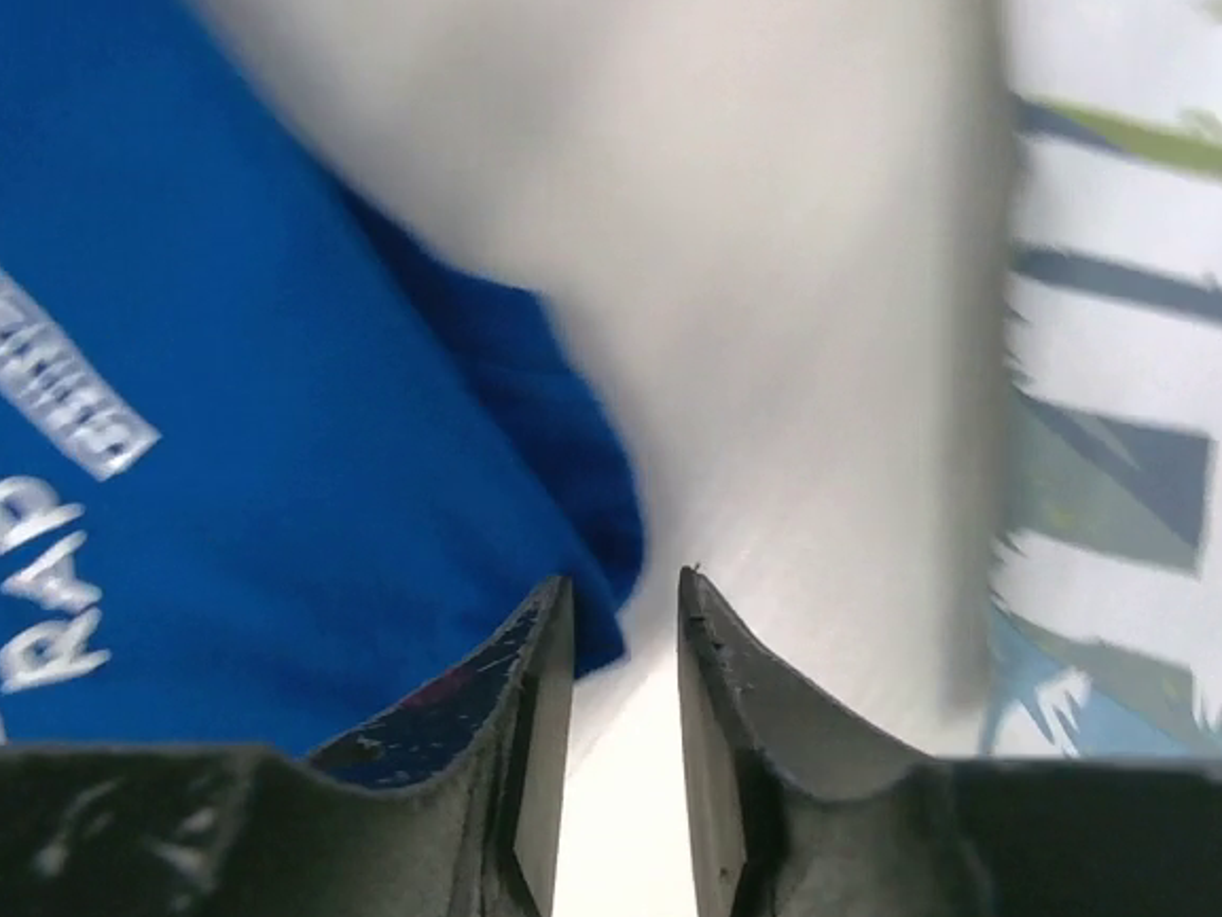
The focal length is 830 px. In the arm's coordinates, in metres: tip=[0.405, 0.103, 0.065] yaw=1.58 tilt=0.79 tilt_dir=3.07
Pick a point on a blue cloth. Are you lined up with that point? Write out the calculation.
Blue cloth: pixel (282, 452)
Going straight down, the gripper lands at: (614, 553)
Gap right in the picture ~ -0.064 m
Gap up in the picture ~ 0.025 m
Picture right, in the arm's axes = (cos(yaw), sin(yaw)) = (cos(1.58), sin(1.58)) = (-0.009, 1.000)
Picture up, in the arm's axes = (-sin(yaw), cos(yaw)) = (-1.000, -0.009)
Move = gap right * picture right + gap up * picture up = -0.064 * (-0.009, 1.000) + 0.025 * (-1.000, -0.009) = (-0.024, -0.064) m
Goal = tip + move = (0.405, 0.103) + (-0.024, -0.064) = (0.381, 0.039) m
Length of the move = sqrt((-0.024)**2 + (-0.064)**2) = 0.068 m
Lined up (within 0.02 m)? 0.068 >= 0.02, so no
